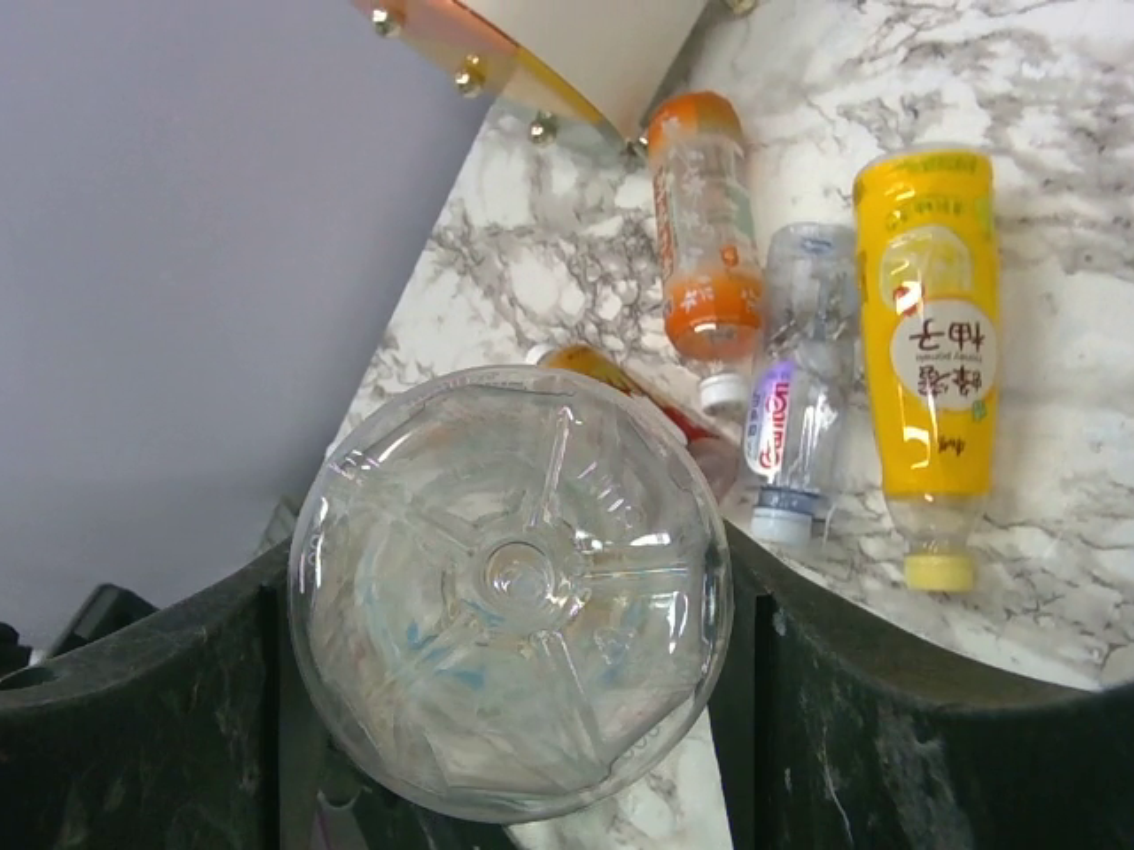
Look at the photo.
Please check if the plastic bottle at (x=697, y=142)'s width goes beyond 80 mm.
no

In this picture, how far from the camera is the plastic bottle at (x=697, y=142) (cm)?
The depth is 49.5 cm.

